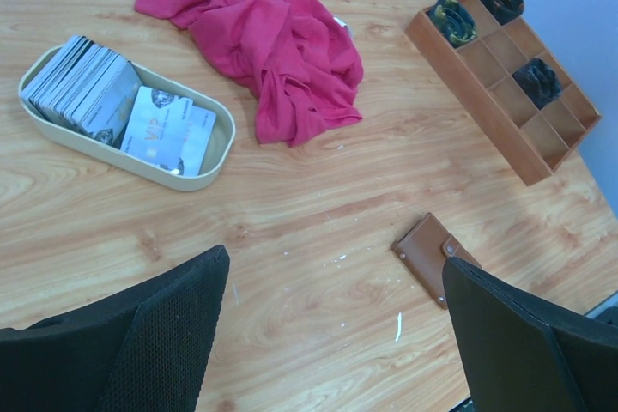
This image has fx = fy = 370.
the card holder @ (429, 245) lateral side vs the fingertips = right
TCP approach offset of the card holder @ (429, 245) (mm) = 193
